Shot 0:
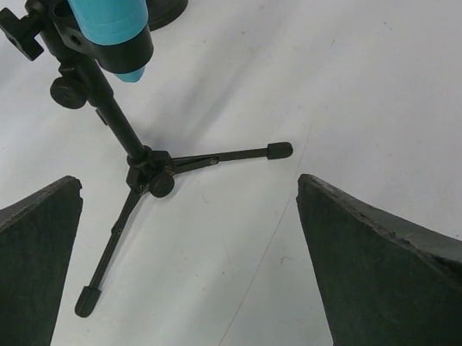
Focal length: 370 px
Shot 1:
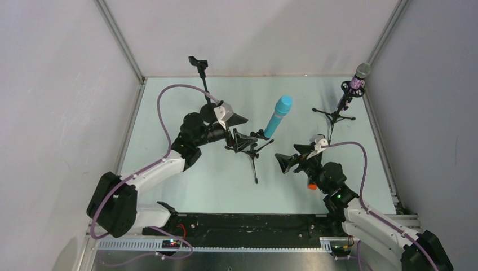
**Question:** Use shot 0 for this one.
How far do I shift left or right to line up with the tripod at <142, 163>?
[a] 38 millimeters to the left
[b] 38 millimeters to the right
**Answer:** a

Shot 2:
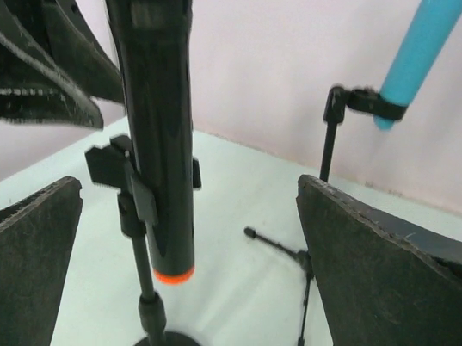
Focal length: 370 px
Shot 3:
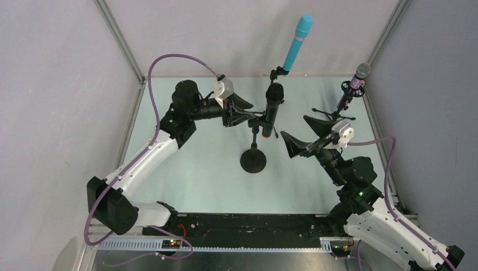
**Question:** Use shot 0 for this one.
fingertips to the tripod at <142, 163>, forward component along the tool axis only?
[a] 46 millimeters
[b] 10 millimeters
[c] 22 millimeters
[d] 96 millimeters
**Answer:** d

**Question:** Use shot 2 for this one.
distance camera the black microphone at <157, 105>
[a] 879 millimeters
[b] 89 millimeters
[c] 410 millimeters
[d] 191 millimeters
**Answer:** d

